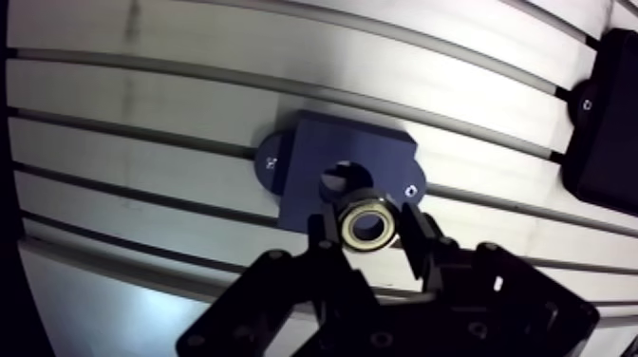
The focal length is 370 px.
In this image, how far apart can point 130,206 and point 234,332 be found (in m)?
0.21

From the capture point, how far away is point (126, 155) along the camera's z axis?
246 mm

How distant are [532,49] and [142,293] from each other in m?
0.37

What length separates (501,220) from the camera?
26.8 cm

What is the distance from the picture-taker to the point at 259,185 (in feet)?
0.84

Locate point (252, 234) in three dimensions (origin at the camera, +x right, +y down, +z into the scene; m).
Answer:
(-0.040, 0.040, 0.273)

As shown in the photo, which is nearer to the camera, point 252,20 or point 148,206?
point 252,20

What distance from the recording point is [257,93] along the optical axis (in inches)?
9.00

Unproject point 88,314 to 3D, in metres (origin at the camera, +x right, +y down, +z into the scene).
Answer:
(-0.217, 0.133, 0.301)

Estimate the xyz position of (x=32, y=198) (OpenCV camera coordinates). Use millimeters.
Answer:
(-247, 15, 262)

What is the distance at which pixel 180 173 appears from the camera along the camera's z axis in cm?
25.2

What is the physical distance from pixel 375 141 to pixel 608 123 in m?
0.21

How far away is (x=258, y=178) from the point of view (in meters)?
0.24

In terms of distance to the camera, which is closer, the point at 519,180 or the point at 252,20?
the point at 252,20

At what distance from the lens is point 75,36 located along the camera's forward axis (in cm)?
20.8

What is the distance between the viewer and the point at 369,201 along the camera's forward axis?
0.580ft

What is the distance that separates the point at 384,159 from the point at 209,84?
0.400ft

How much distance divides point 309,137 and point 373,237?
0.235ft

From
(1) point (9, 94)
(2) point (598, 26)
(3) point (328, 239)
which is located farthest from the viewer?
(1) point (9, 94)

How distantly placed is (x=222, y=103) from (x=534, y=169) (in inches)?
9.47

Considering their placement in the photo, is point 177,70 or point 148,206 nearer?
point 177,70

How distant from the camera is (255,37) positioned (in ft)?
0.70

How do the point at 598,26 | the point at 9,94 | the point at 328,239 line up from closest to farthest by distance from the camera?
the point at 328,239, the point at 598,26, the point at 9,94
